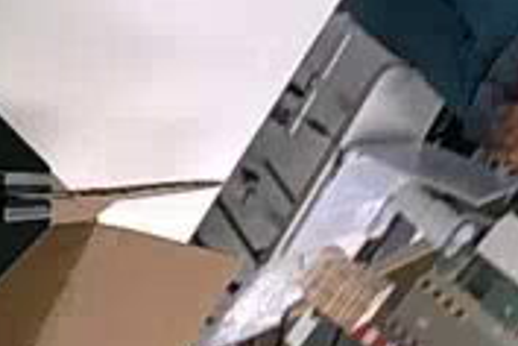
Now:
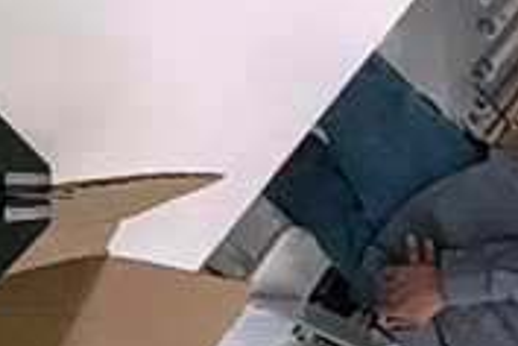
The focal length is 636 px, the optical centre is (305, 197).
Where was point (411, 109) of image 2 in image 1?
out of view
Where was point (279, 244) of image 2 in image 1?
[381, 83]
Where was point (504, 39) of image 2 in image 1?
out of view
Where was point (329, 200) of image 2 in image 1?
[435, 31]
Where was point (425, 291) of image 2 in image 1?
out of view
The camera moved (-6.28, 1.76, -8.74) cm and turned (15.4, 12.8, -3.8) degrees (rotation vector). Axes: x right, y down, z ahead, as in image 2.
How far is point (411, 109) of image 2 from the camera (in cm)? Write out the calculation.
Same point in image 1: out of view, so can't triangulate
Depth by eye ~ 108.6 cm
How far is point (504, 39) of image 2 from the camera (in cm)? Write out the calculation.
Same point in image 1: out of view, so can't triangulate
Depth by eye ~ 422.2 cm
